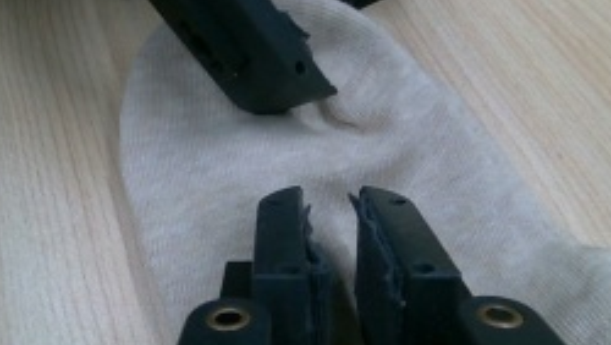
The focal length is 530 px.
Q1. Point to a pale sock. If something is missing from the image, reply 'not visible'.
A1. (x=282, y=148)

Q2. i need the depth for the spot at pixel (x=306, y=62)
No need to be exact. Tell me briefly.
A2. Roughly 10 cm.

